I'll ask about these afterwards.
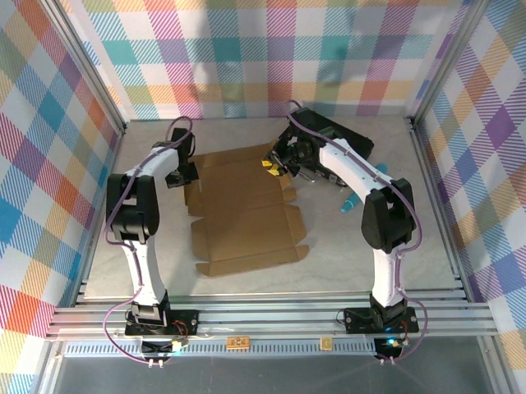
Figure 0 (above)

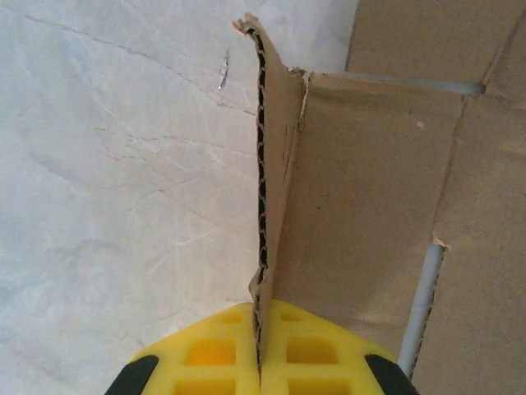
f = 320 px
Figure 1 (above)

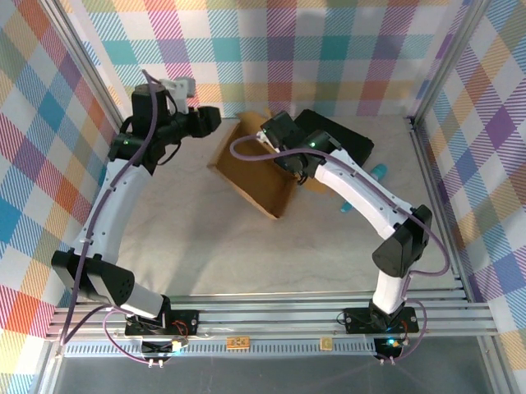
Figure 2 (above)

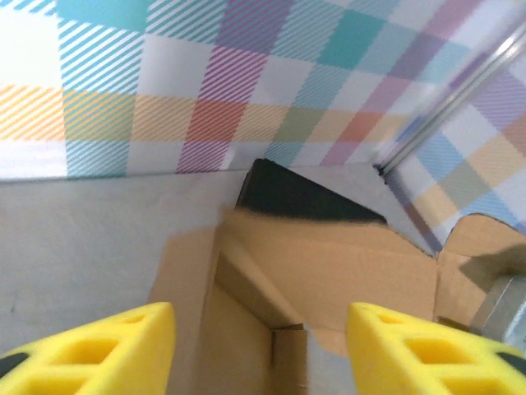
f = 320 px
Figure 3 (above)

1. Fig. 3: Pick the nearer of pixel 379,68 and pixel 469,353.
pixel 469,353
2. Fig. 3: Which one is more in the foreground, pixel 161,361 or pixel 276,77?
pixel 161,361
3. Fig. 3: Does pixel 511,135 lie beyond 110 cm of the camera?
no
